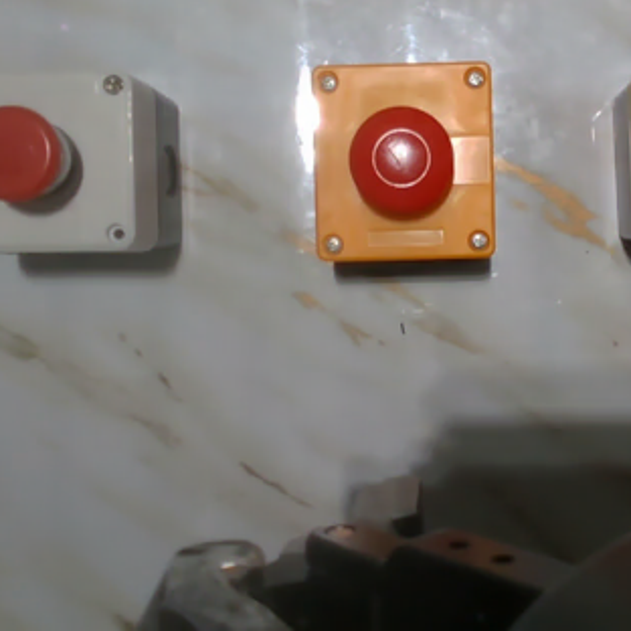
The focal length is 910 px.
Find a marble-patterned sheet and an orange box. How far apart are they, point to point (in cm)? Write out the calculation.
Marble-patterned sheet: pixel (49, 417), depth ≈ 43.4 cm
Orange box: pixel (405, 114), depth ≈ 35.1 cm
Offset in the image plane ≈ 21.4 cm
Depth offset = 43.4 - 35.1 = 8.3 cm
Straight-line distance = sqrt(offset in the image plane^2 + depth offset^2) = sqrt(21.4^2 + 8.3^2) = 23.0 cm
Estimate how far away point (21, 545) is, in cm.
43.4
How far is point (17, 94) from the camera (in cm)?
36.6
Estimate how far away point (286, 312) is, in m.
0.43
